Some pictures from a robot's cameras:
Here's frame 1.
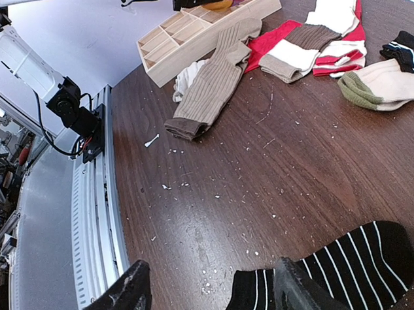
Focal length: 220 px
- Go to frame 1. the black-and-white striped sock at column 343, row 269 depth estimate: 0.150 m
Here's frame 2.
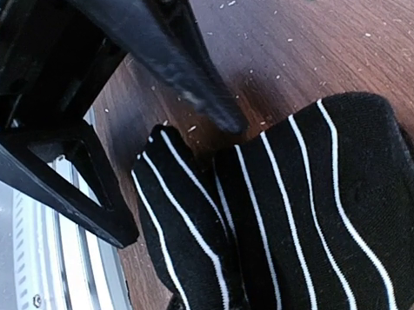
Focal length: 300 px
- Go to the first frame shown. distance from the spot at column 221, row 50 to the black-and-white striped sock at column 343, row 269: 0.394 m
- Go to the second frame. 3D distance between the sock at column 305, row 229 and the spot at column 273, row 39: 0.089 m
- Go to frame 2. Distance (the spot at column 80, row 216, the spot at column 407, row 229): 0.113 m
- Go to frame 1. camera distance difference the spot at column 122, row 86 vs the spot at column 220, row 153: 0.285 m
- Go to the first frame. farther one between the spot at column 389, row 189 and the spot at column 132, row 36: the spot at column 132, row 36
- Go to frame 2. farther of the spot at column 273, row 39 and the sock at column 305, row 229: the spot at column 273, row 39
